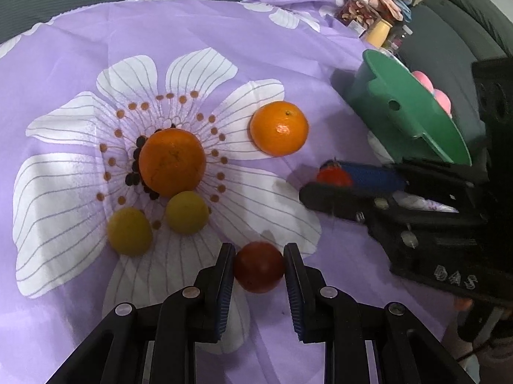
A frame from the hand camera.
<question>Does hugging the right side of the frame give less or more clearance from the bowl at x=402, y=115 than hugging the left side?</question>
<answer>less</answer>
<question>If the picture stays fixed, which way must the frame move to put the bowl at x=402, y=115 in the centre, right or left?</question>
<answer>right</answer>
